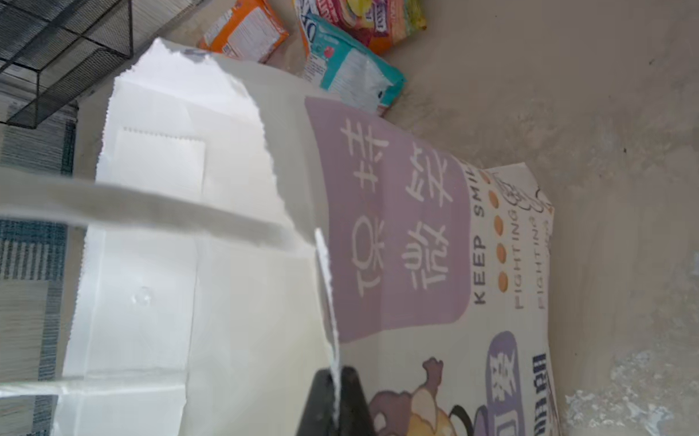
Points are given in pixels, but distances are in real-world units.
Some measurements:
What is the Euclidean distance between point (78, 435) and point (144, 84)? approx. 144 millimeters
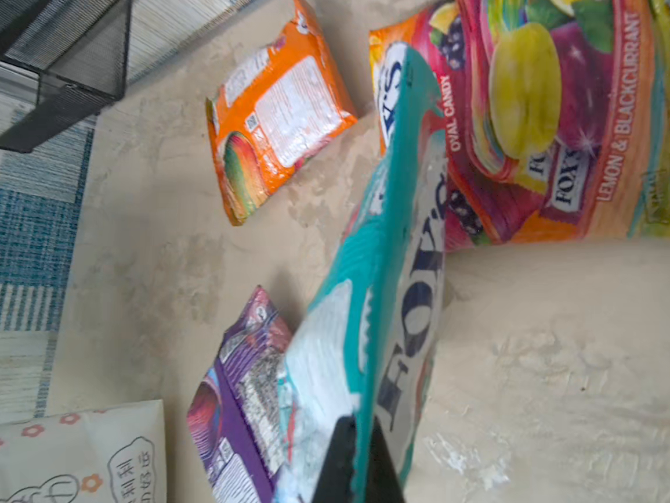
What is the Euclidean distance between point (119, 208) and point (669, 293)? approx. 595 millimeters
